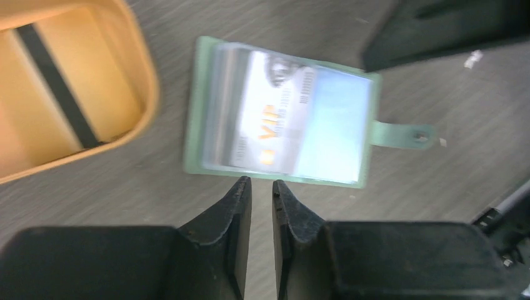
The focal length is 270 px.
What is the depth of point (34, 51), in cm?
17.5
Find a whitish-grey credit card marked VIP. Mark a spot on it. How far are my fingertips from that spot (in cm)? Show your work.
Where the fingertips would meet: at (260, 184), depth ~ 14.9 cm
Whitish-grey credit card marked VIP: at (275, 119), depth ~ 20.5 cm
Ahead = object depth - fingertip depth = 20.5 - 14.9 = 5.6 cm
Right of the fingertips ~ 1.0 cm
Down from the fingertips ~ -4.3 cm
Distance = sqrt(ahead**2 + right**2 + down**2) = sqrt(5.6**2 + 1.0**2 + (-4.3)**2) = 7.1 cm
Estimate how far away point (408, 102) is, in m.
0.253
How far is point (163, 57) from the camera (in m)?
0.201
